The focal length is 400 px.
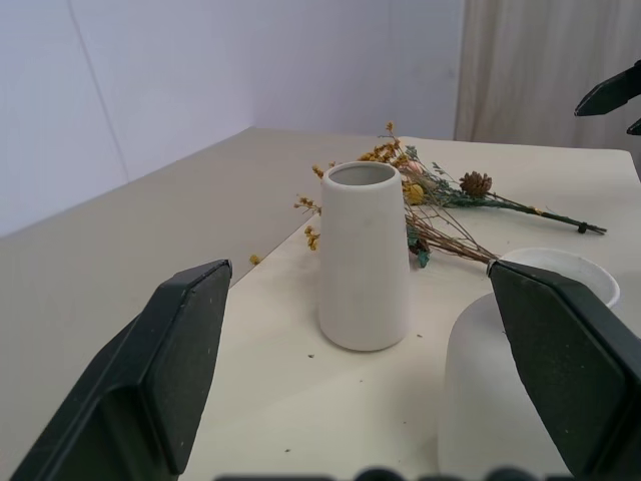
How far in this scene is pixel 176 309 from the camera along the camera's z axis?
71 mm

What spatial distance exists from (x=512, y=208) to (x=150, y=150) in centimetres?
61.9

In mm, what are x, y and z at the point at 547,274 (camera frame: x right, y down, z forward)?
(49, 7, 85)

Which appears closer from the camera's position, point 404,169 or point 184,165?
point 404,169

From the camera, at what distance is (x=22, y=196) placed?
55.9 cm

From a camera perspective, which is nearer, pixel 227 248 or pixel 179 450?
pixel 179 450

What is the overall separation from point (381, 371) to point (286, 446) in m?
0.09

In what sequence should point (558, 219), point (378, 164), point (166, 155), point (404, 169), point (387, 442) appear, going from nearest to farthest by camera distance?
1. point (387, 442)
2. point (378, 164)
3. point (558, 219)
4. point (404, 169)
5. point (166, 155)

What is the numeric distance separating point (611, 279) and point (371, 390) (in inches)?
6.92

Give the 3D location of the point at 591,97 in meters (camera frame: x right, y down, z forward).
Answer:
(0.234, -0.125, 0.339)

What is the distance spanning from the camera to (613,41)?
1.33 meters

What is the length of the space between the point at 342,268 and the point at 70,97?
0.56 meters

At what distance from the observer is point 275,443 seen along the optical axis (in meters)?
0.26

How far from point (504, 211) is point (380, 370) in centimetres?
31.1

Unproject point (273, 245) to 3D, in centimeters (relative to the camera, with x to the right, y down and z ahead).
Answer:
(-5.7, 0.3, 48.9)

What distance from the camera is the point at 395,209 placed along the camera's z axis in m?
0.28

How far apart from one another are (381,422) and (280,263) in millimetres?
228

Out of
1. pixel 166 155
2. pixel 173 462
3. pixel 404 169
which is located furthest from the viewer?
pixel 166 155

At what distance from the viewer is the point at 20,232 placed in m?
0.58

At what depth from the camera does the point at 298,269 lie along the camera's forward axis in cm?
43.7

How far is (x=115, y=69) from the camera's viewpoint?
64.7 centimetres

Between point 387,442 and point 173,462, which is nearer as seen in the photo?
point 173,462

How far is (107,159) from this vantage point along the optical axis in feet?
2.18
